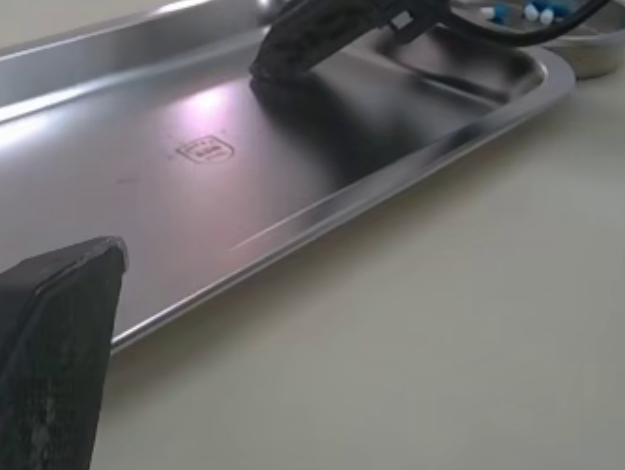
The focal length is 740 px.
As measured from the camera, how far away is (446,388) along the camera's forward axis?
20.1 centimetres

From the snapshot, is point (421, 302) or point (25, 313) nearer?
point (25, 313)

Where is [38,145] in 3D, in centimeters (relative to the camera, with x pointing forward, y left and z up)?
(31.9, 11.9, 3.9)

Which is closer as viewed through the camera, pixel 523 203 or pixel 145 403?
pixel 145 403

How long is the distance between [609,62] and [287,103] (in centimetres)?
17.5

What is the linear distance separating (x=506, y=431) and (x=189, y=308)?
0.089 metres

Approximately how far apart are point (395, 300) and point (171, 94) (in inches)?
7.46

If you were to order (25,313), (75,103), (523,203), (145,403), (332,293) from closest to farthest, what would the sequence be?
1. (25,313)
2. (145,403)
3. (332,293)
4. (523,203)
5. (75,103)

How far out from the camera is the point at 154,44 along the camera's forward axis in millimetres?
396

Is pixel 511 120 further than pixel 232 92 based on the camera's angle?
No

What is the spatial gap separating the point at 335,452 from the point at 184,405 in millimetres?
41

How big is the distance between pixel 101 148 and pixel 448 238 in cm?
15.5

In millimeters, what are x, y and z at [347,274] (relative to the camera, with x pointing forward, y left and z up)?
(241, -11, -13)

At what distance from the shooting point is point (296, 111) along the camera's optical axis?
0.353 metres

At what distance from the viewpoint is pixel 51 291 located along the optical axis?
7.7cm

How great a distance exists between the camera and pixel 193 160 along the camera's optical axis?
1.031ft

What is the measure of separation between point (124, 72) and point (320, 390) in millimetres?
245

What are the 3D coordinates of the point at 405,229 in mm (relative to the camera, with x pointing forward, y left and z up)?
(265, -33, 2)

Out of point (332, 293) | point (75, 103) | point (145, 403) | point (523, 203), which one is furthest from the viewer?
point (75, 103)

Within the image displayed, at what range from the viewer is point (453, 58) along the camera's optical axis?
377mm

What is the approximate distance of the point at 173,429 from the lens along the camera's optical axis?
18.6 cm

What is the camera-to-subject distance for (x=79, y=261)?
8.6 cm

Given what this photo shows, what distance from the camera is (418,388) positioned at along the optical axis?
0.201 metres
